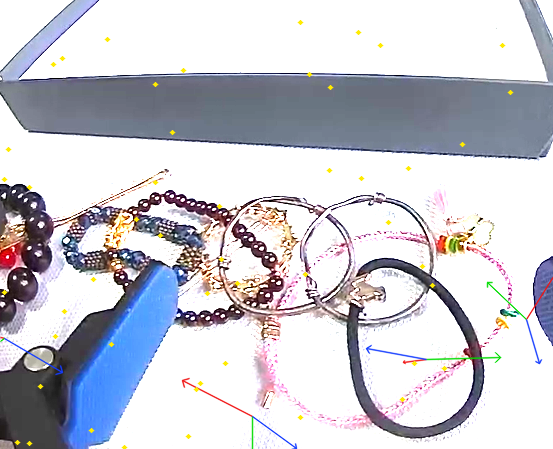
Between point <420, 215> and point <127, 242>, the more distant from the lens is point <127, 242>.
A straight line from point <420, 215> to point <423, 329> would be forty-two millimetres long.
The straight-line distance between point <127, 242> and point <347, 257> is ninety-one millimetres.
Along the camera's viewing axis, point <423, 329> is one hundred thirty-six millimetres out.
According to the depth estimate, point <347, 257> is one hundred fifty-eight millimetres from the camera.
